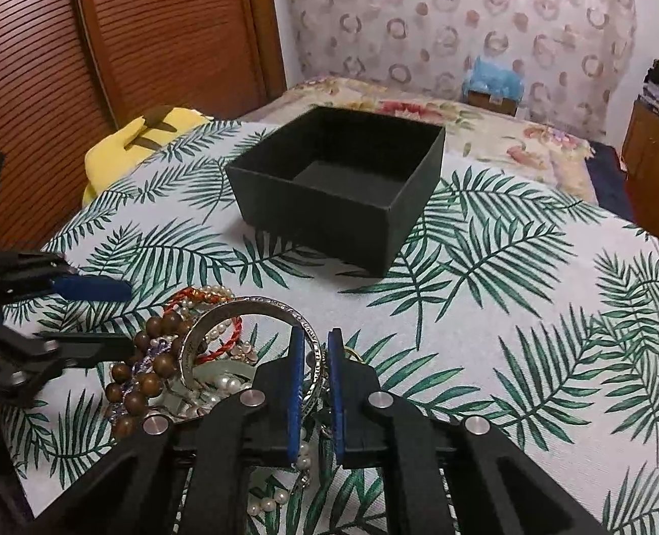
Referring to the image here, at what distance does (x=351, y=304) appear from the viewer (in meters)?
0.191

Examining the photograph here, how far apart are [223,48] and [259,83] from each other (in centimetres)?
27.8

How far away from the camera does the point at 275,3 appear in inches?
61.97

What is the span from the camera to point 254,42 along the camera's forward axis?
106.4 centimetres

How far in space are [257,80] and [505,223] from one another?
1326 millimetres

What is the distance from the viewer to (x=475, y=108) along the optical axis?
107.8 centimetres

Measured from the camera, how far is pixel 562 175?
2.488ft

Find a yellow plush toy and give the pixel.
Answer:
(150,132)

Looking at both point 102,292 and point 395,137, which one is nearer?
point 102,292

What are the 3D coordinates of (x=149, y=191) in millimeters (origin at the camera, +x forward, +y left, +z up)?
(314, 210, 88)

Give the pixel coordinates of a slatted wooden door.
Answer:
(65, 32)

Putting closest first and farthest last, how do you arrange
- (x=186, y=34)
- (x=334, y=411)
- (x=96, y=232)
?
(x=334, y=411) < (x=96, y=232) < (x=186, y=34)

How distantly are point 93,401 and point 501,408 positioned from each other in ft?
0.817

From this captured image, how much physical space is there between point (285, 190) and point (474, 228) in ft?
0.481

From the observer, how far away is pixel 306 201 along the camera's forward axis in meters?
0.188

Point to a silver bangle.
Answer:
[246,308]

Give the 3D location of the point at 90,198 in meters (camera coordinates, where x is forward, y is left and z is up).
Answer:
(0.524, 0.524, 0.149)

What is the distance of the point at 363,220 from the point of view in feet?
0.570

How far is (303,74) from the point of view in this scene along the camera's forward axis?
79.97 inches

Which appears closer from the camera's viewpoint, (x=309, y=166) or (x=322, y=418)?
(x=322, y=418)
